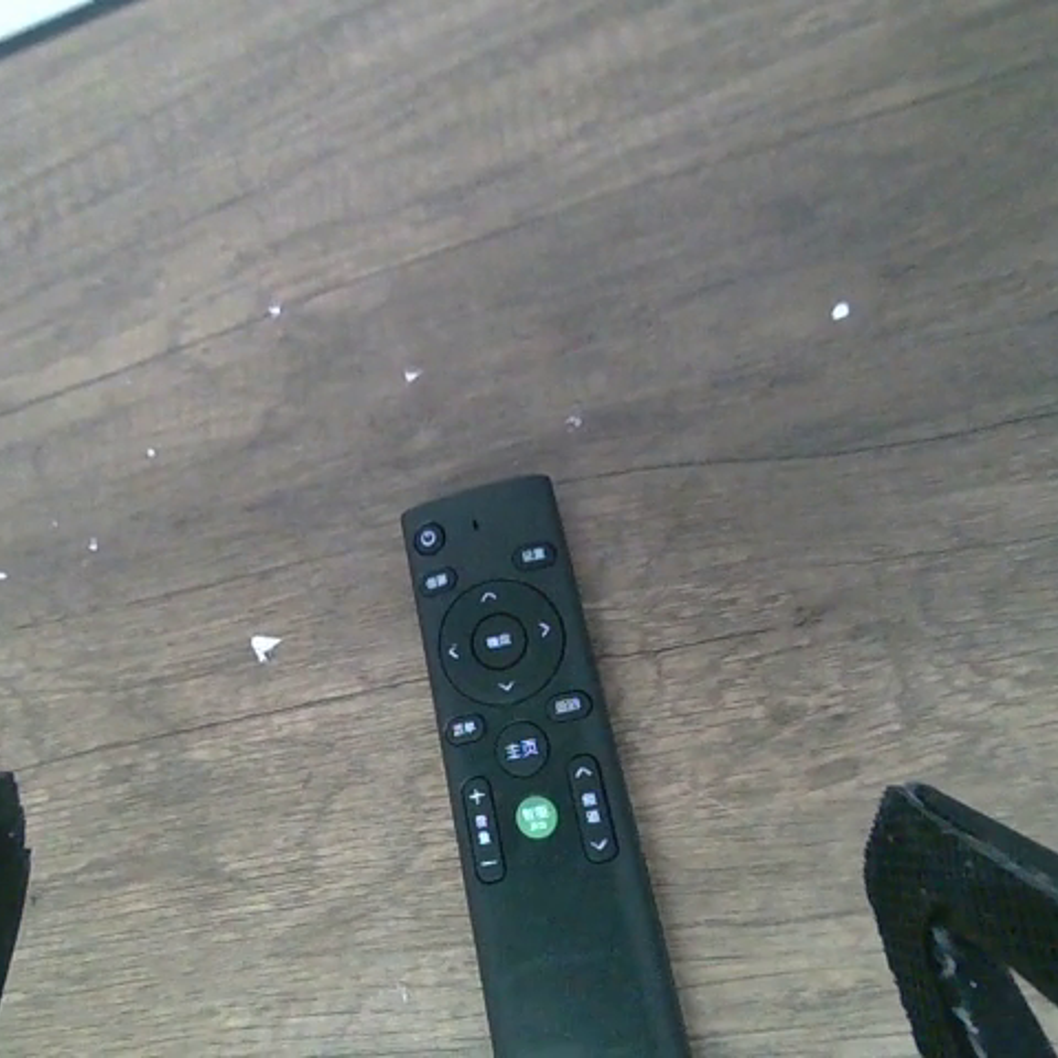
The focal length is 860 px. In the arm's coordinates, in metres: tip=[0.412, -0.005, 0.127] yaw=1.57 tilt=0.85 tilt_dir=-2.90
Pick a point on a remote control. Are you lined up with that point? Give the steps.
Remote control: pixel (574, 959)
Where the gripper would land if lowered vertically: (575, 854)
Offset right in the image ≈ -0.001 m
Offset up in the image ≈ -0.020 m
Image right, in the arm's axes = (cos(yaw), sin(yaw)) = (cos(1.57), sin(1.57)) = (0.001, 1.000)
Image up, in the arm's axes = (-sin(yaw), cos(yaw)) = (-1.000, 0.001)
Move = offset right × image right + offset up × image up = -0.001 × (0.001, 1.000) + (-0.020) × (-1.000, 0.001) = (0.020, -0.001) m
Goal = tip + move = (0.412, -0.005) + (0.020, -0.001) = (0.432, -0.006) m
Length of the move = √(0.020² + (-0.001)²) = 0.02002 m
Lined up (within 0.02 m)? 0.02002 ≥ 0.02, so no
